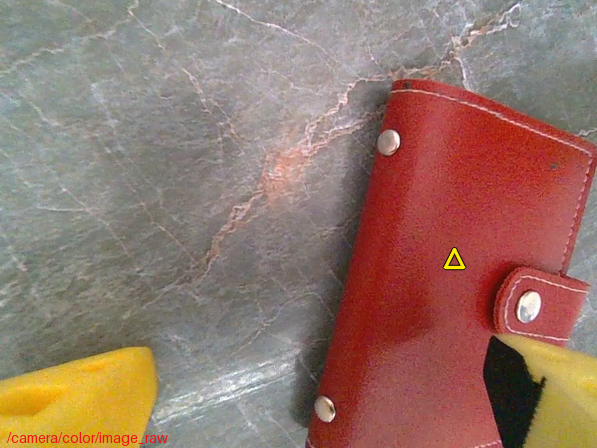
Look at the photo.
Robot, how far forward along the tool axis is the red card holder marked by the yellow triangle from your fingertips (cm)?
Roughly 2.0cm ahead of the tips.

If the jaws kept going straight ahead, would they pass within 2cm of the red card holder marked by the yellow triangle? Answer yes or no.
No

